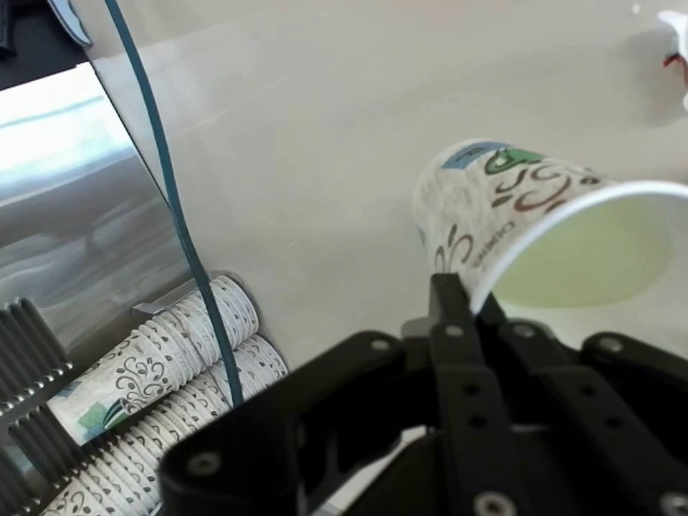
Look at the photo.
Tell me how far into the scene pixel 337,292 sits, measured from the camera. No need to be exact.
Estimated at 53 centimetres.

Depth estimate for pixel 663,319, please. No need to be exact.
18 centimetres from the camera.

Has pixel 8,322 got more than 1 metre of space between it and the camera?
No

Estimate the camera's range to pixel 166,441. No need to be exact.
It's about 61 centimetres away.

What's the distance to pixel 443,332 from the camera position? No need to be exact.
It's about 13 centimetres away.

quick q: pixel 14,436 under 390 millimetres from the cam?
No

